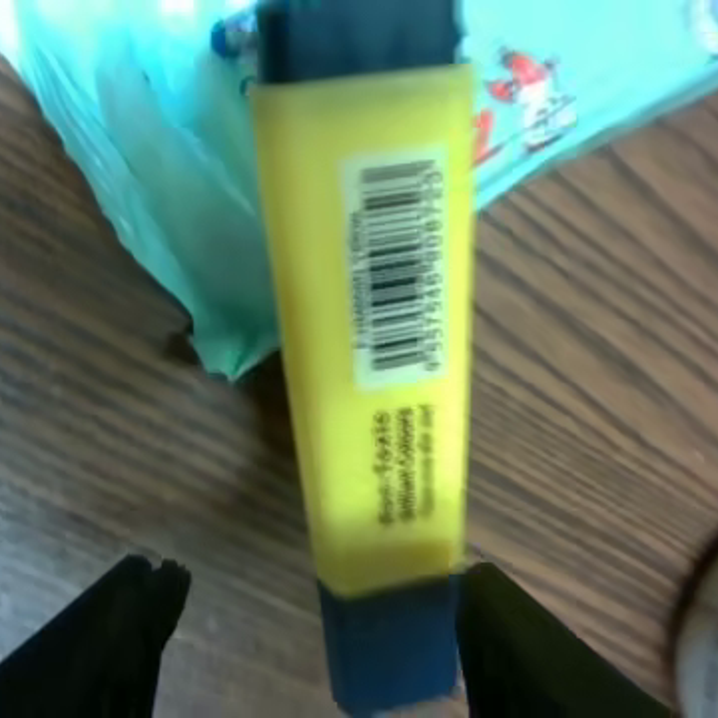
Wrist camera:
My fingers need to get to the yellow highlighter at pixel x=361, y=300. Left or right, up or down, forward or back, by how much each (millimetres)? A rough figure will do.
Right by 5 millimetres, up by 46 millimetres, back by 2 millimetres.
